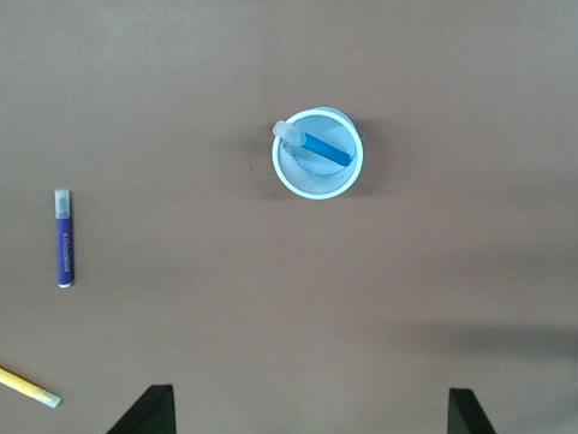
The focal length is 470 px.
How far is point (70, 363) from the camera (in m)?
0.658
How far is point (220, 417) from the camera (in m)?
0.680
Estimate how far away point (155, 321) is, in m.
0.634
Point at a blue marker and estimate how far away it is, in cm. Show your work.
Position in the image: (64, 231)
Edge pixels: (62, 190), (66, 286)
Size in the image = √((66 − 62)² + (286 − 190)²) = 96 px
True size ≈ 12.8 cm
Depth = focal length × true size ÷ size in the image = 470 × 12.8 ÷ 96 = 62.7 cm
